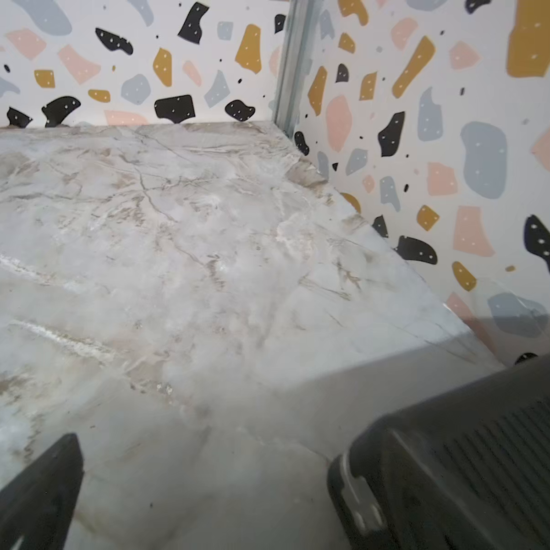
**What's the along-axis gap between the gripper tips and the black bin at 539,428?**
11mm.

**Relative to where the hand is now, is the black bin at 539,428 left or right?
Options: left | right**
right

